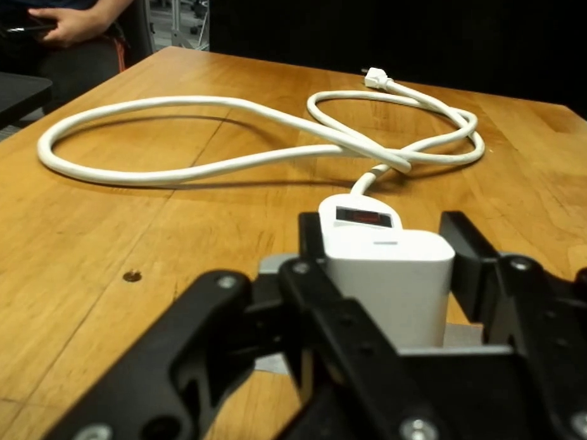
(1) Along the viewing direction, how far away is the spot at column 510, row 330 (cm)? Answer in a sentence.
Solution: The spot at column 510, row 330 appears at a camera distance of 10.3cm.
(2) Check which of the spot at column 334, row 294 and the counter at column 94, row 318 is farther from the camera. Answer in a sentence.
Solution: Comparing how far the spot at column 334, row 294 and the counter at column 94, row 318 are from the camera, the farther is the counter at column 94, row 318.
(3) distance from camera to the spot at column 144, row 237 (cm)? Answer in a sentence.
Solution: The distance from the camera to the spot at column 144, row 237 is 27.5cm.
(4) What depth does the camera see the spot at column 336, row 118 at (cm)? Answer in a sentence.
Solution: The scene depth at the spot at column 336, row 118 is 50.3cm.
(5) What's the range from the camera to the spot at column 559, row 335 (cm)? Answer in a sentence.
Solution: The scene depth at the spot at column 559, row 335 is 8.8cm.
